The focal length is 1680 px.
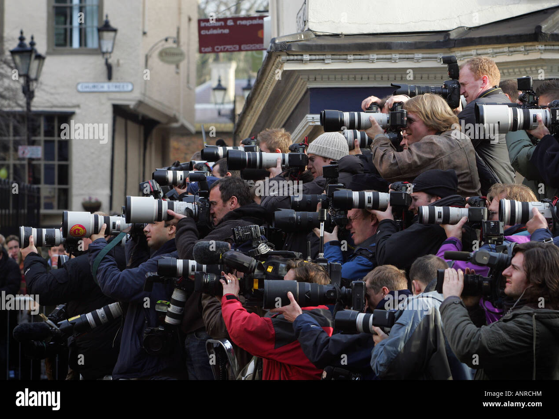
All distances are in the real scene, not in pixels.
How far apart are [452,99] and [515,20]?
20.4 ft

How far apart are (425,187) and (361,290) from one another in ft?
4.52

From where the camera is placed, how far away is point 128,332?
37.4 feet

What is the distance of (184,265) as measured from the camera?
10.1m

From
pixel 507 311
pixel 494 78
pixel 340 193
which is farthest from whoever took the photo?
pixel 494 78

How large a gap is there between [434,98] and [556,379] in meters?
3.76

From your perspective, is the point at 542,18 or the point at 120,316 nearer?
the point at 120,316

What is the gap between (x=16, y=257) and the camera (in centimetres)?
2281

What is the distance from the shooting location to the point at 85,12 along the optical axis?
39311 millimetres

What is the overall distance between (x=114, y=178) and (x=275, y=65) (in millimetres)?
21087

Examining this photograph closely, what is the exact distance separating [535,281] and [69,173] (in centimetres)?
3218

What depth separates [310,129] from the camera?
18.8 m

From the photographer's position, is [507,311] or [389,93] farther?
[389,93]

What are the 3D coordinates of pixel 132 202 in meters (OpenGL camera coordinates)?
(-0.98, 0.05, -11.15)

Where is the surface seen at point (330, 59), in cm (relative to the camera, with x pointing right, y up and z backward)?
(54, 157, -1752)

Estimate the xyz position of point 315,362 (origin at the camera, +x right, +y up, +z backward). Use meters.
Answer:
(0.18, -0.77, -8.39)

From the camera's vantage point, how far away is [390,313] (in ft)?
25.2

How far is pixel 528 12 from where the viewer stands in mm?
17642

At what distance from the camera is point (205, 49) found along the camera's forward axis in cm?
2870

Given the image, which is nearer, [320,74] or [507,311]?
[507,311]

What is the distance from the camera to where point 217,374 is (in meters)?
10.7

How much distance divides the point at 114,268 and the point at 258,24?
17.2 m

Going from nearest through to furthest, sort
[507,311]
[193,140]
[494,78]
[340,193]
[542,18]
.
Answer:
[507,311] < [340,193] < [494,78] < [542,18] < [193,140]
